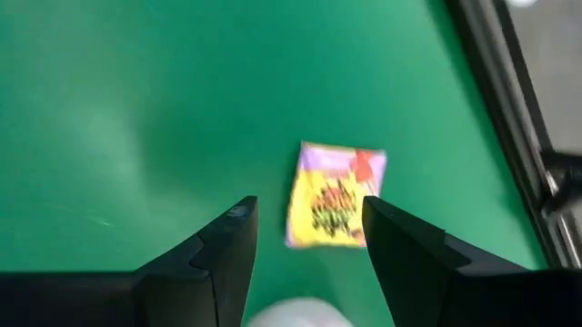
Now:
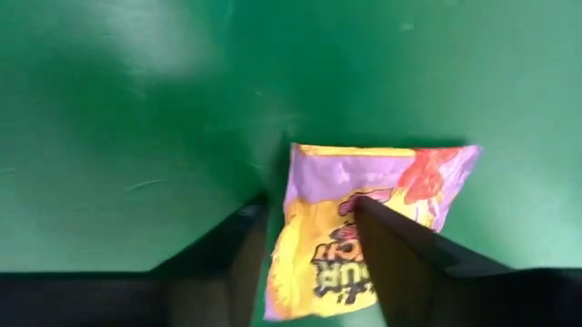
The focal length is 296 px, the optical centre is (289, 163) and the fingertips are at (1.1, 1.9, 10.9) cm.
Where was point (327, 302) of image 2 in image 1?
[321, 233]
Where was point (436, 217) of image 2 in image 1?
[373, 193]
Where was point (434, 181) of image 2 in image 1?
[367, 169]
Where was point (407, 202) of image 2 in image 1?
[357, 180]
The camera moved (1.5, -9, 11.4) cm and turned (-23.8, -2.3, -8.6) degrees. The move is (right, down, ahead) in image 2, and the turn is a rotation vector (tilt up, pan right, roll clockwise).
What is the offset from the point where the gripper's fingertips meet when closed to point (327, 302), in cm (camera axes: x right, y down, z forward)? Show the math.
Match in image 1: (321, 233)
Lens distortion: small
Corrected for the turn = (321, 233) rotated by (23.8, 2.3, 8.6) degrees = (331, 114)
Parallax in y = 114 - 302 = -188 px
Pixels from centre = 114 - 163 = -49 px
Depth = (focal length * move down - pixels from centre * move ahead) / parallax = (296 * (-9) - (-49) * 11.4) / (-188) = (-2664 - (-558.6)) / (-188) = -2105.4 / (-188) = 11.2 cm
Right of the camera = (x - centre x) * depth / focal length = (327 - 289) * 11.2 / 296 = 1.4 cm
Down from the camera = (y - centre y) * depth / focal length = (302 - 163) * 11.2 / 296 = 5.3 cm
Offset = (right, down, depth) - fingertips = (1.4, 5.3, 11.2) - (1.1, 1.9, 10.9) = (0.3, 3.4, 0.3) cm
Between the fingers? no
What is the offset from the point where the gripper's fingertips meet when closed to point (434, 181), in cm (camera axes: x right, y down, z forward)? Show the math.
Match in image 1: (367, 169)
Lens distortion: small
Corrected for the turn = (367, 169) rotated by (23.8, 2.3, 8.6) degrees = (394, 54)
Parallax in y = 54 - 181 = -127 px
Pixels from centre = 54 - 163 = -109 px
Depth = (focal length * move down - pixels from centre * move ahead) / parallax = (296 * (-9) - (-109) * 11.4) / (-127) = (-2664 - (-1242.6)) / (-127) = -1421.4 / (-127) = 11.2 cm
Right of the camera = (x - centre x) * depth / focal length = (434 - 289) * 11.2 / 296 = 5.5 cm
Down from the camera = (y - centre y) * depth / focal length = (181 - 163) * 11.2 / 296 = 0.7 cm
Offset = (right, down, depth) - fingertips = (5.5, 0.7, 11.2) - (1.1, 1.9, 10.9) = (4.4, -1.2, 0.3) cm
Between the fingers? maybe
